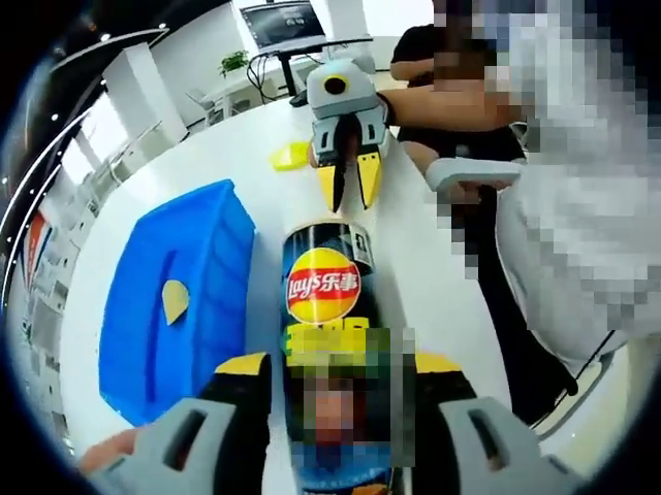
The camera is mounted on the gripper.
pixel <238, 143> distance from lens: 0.397 meters.
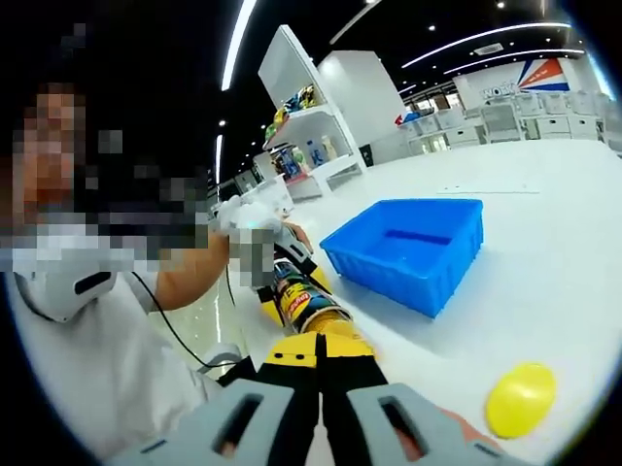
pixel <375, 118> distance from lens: 2.486 meters.
